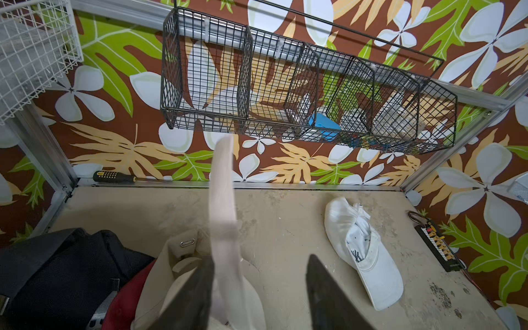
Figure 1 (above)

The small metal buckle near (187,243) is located 11.1 in from the end effector's fingertips.
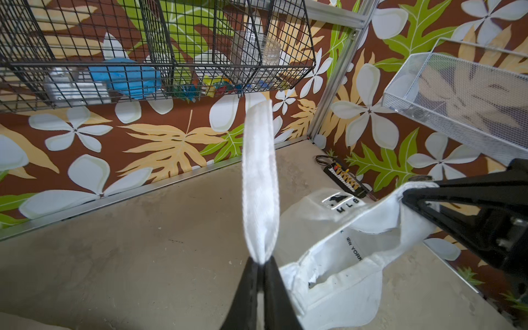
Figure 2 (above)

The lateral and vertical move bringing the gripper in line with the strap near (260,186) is 0.0 in to the left and 1.7 in up.
